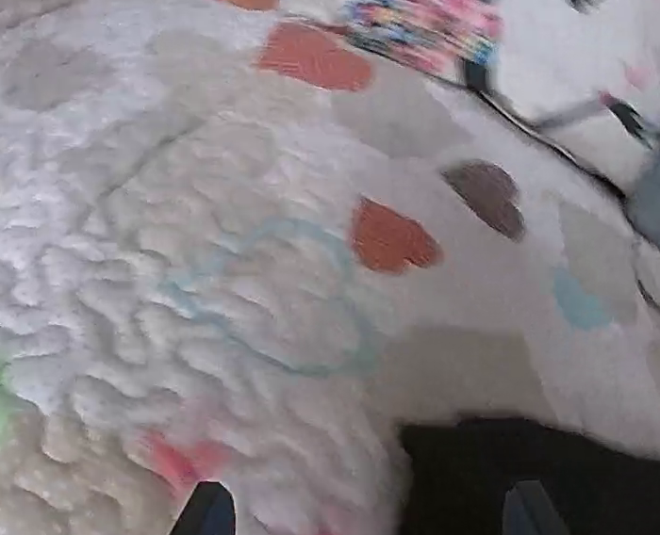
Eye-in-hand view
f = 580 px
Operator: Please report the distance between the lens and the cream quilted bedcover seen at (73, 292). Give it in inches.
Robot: Depth: 7.6 in.
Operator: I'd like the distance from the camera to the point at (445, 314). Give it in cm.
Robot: It's 29.0 cm away.
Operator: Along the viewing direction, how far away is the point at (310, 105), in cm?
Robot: Approximately 36.6 cm.
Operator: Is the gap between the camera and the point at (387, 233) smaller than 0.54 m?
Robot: Yes
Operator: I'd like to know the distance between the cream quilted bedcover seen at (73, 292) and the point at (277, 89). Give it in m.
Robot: That's roughly 0.215 m.
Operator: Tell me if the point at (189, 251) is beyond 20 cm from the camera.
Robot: Yes
